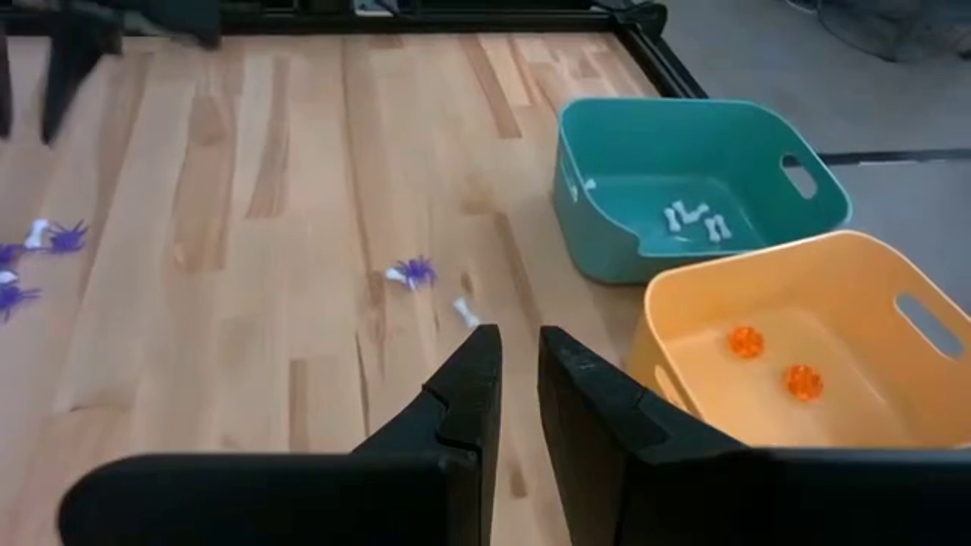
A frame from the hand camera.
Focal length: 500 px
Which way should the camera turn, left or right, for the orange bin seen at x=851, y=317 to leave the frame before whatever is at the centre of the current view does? left
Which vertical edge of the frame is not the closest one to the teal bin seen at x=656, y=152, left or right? left
